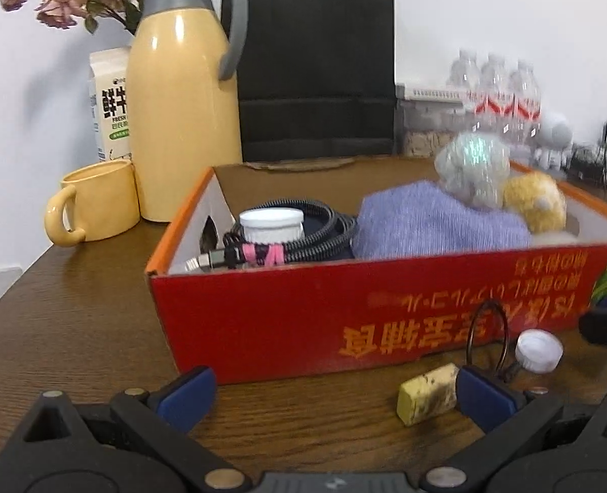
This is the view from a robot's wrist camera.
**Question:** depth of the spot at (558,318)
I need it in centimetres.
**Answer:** 20.0 cm

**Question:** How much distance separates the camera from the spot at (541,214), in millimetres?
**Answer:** 249 mm

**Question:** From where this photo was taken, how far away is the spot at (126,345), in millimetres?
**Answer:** 230 mm

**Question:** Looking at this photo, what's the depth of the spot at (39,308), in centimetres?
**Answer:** 27.6 cm

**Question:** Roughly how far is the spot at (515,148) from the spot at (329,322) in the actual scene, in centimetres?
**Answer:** 53.7 cm

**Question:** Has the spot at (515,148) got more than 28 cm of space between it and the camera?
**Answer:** yes

